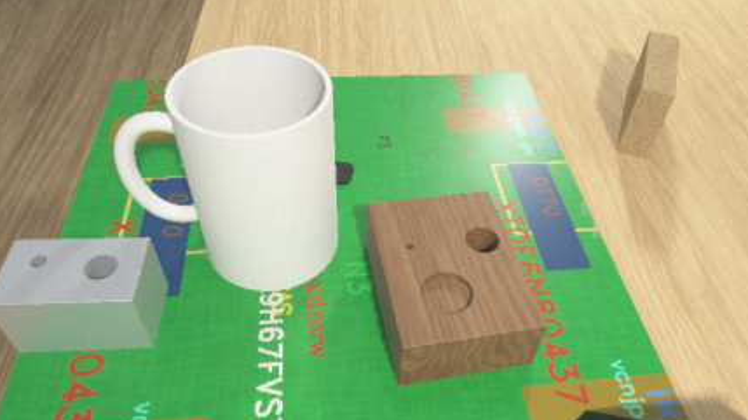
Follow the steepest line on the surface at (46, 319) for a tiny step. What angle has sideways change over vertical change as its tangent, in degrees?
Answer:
0
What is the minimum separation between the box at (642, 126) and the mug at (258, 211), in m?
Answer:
0.230
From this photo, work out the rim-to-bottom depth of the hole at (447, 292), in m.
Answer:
0.004
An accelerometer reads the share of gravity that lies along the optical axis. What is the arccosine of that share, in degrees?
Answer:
45
